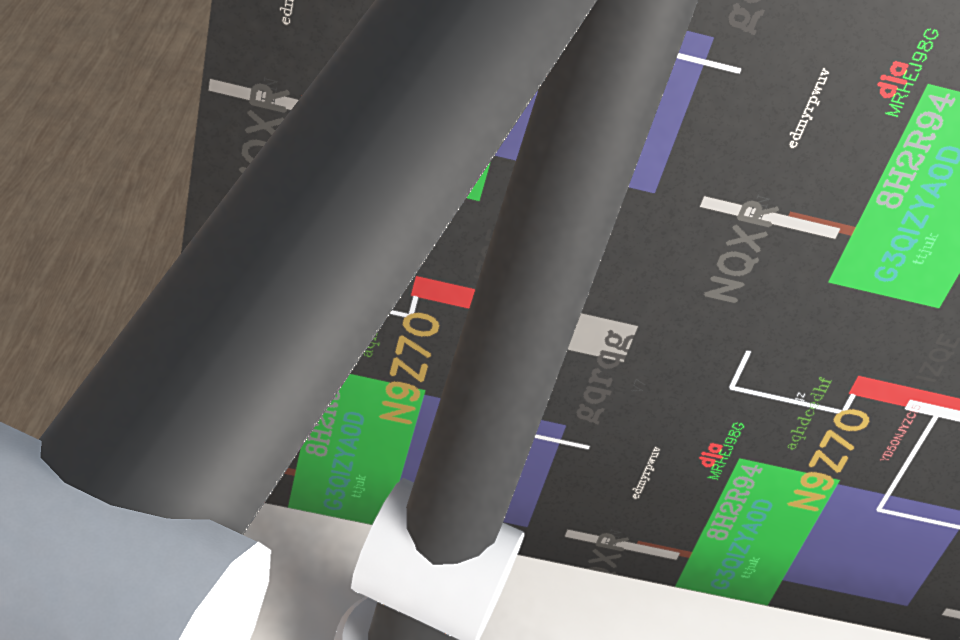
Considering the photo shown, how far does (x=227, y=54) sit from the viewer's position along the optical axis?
81.7 centimetres

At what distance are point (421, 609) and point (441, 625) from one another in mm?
15

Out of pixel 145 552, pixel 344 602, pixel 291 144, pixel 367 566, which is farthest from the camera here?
pixel 344 602

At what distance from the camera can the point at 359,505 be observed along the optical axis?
105.4 centimetres

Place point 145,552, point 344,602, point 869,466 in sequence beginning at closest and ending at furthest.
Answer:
point 145,552 → point 344,602 → point 869,466

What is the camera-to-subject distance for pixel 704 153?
0.842 metres

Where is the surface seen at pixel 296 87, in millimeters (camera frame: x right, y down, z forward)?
(-117, -148, 829)

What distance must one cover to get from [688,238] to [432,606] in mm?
314

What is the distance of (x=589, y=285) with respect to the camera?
63.4 cm

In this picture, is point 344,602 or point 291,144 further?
point 344,602

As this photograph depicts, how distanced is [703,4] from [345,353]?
0.515m

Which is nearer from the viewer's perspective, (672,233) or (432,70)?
(432,70)

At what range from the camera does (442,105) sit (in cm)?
35.3

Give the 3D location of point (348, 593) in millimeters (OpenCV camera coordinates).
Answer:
(-87, 182, 867)

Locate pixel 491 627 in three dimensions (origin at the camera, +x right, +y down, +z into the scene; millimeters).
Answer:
(8, 206, 873)

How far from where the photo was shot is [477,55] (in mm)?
361

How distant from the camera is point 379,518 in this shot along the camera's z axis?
72.9 cm

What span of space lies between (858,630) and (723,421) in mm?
179

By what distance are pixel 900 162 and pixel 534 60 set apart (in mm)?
528

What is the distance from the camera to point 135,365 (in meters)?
0.313

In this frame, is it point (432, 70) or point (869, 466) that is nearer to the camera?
point (432, 70)

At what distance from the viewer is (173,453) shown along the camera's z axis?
0.993 feet
